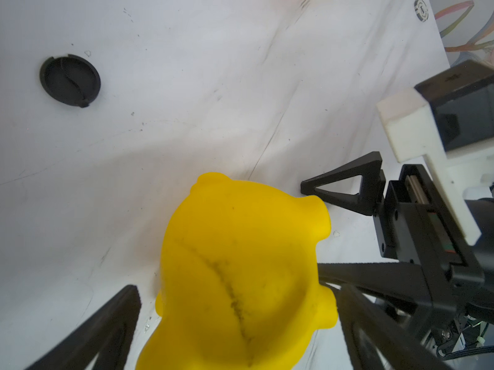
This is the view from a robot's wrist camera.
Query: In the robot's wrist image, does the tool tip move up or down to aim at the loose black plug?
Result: Up
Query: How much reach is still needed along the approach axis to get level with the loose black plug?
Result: Approx. 10.4 centimeters
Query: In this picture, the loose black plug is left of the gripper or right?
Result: Left
